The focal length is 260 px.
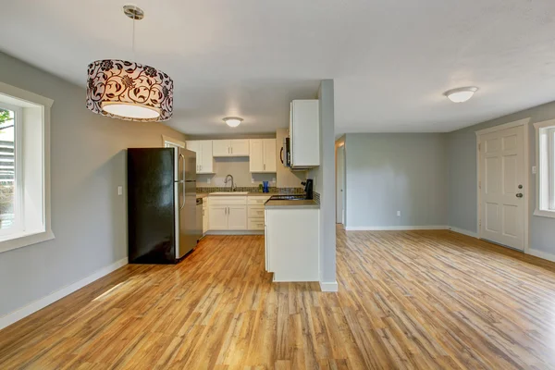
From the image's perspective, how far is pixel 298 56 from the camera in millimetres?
2309

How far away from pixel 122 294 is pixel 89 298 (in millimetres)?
305

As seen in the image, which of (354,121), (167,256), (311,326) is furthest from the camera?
(354,121)

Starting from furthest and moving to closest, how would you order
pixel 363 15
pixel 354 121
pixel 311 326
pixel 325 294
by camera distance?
pixel 354 121
pixel 325 294
pixel 311 326
pixel 363 15

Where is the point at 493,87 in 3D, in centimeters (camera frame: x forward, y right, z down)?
(311, 261, -118)

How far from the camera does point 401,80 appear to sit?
9.50ft

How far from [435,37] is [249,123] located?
345 centimetres

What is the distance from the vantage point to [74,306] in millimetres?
2477

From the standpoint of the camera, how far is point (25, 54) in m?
2.18

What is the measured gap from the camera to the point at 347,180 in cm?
610

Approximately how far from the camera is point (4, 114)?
231cm

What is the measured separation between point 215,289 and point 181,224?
140 cm

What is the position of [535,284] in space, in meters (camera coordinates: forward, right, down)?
(2.89, 2.89, 1.12)

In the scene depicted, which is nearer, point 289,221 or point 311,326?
point 311,326

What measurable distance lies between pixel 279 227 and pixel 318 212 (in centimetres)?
49

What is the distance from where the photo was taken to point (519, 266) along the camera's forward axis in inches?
137

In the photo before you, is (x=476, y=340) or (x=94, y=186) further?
(x=94, y=186)

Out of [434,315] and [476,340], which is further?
[434,315]

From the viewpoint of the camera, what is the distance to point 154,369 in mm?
1629

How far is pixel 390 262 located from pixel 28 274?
13.6 feet

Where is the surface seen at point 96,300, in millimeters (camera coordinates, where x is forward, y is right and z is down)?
(2609, -1833, 1167)

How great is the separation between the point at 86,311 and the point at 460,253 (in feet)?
16.4

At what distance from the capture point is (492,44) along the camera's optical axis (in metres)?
2.13
